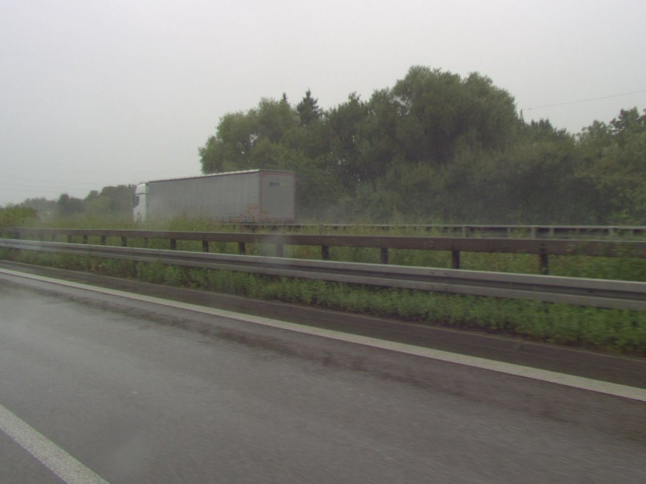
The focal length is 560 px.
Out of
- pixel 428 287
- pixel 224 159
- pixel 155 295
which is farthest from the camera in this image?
pixel 224 159

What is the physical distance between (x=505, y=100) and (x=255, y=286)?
40.4 meters

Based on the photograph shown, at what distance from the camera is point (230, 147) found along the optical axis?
208 ft

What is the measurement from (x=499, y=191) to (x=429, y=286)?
26.5 meters

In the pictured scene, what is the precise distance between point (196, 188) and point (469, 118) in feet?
74.4

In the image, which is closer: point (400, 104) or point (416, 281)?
point (416, 281)

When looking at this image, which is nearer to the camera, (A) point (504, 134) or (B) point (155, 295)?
(B) point (155, 295)

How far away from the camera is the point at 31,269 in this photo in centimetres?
1802

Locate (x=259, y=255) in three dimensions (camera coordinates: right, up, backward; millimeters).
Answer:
(-1161, -243, -10557)

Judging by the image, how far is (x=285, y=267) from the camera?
9852mm

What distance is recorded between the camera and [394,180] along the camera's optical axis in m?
43.1

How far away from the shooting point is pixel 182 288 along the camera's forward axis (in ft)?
38.8

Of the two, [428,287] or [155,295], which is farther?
[155,295]

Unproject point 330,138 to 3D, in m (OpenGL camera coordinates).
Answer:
(0.81, 10.06, -55.34)

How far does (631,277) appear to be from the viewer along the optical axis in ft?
19.3

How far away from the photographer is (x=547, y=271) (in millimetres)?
6571

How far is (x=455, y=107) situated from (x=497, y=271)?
3878cm

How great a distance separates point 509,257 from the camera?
8410mm

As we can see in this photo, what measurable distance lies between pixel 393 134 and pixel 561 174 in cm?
2169

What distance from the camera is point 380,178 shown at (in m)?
49.1

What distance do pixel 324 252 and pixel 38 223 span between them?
17.2 metres

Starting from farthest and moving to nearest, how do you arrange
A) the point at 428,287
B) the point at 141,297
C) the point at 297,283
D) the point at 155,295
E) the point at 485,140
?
the point at 485,140, the point at 141,297, the point at 155,295, the point at 297,283, the point at 428,287

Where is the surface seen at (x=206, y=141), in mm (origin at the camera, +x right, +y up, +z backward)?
(-13385, 11410, -65948)
